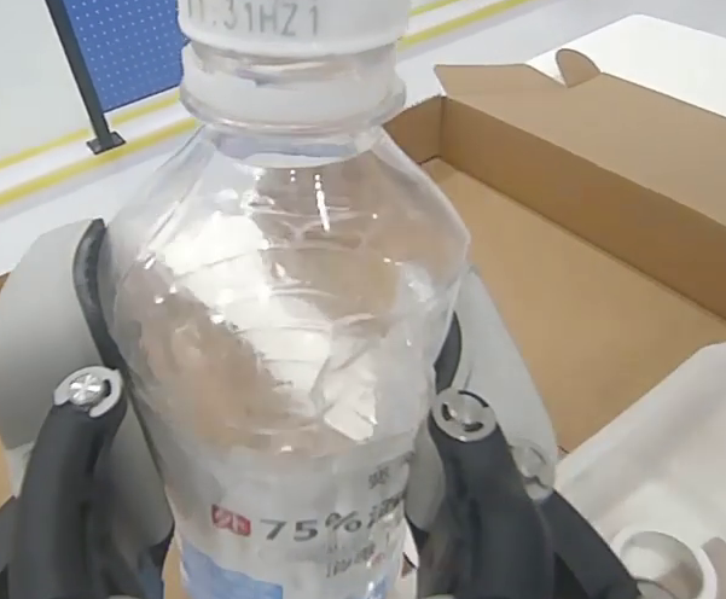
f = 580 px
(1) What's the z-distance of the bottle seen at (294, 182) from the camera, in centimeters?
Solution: about 9.3 cm
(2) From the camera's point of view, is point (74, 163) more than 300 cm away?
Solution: no
